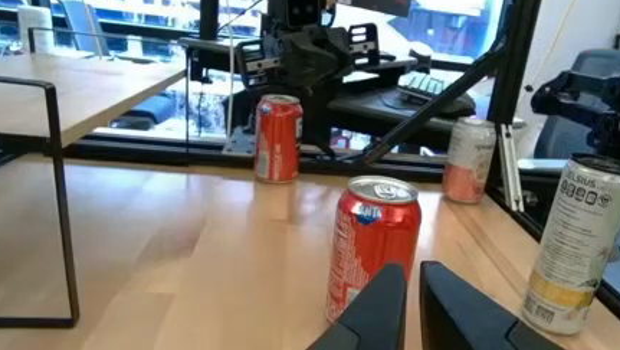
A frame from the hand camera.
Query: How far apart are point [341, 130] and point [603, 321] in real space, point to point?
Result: 29.3 inches.
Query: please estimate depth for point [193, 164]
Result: 29.3 inches.
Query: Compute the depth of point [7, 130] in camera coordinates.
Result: 12.4 inches.
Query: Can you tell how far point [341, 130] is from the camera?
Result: 42.7 inches.
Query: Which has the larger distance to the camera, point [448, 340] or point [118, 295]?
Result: Point [118, 295].
